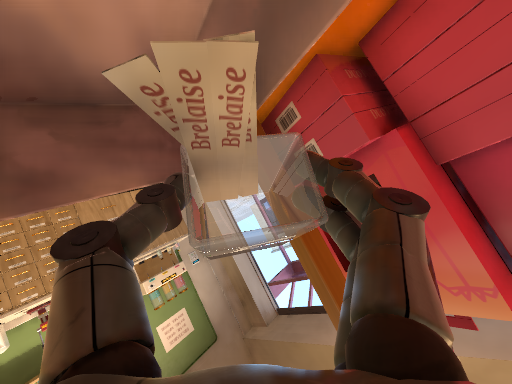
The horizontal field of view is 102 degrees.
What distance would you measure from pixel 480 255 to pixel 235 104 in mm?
268

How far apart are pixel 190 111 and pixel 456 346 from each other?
100.61 inches

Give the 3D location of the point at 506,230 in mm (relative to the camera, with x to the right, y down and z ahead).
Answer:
(249, 38, 207)

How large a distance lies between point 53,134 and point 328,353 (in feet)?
9.967

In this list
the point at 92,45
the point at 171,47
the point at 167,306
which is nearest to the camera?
the point at 171,47

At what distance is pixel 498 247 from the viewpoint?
228 mm

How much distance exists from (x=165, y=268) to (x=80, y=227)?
10.438 feet

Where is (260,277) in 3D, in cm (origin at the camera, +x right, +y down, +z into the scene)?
(7.8, 148.4, 362.2)

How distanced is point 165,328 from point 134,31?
3482 mm

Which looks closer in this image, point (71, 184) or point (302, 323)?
point (71, 184)

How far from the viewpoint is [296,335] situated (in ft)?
9.065

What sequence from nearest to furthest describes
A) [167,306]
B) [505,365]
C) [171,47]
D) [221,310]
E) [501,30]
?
[171,47] < [501,30] < [505,365] < [167,306] < [221,310]

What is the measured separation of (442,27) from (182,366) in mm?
3702

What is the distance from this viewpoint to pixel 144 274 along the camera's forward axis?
8.753 feet

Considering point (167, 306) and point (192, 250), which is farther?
point (192, 250)

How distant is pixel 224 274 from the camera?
12.027ft

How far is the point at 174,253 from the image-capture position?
9.878 ft

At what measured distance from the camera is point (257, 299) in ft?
11.279

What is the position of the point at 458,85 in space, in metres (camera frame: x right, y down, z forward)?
(0.187, -0.098, 0.193)

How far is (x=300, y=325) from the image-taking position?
293.1 centimetres

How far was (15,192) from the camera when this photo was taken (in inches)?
4.12

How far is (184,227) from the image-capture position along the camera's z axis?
288.1cm

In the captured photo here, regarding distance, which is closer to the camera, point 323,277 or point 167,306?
point 323,277
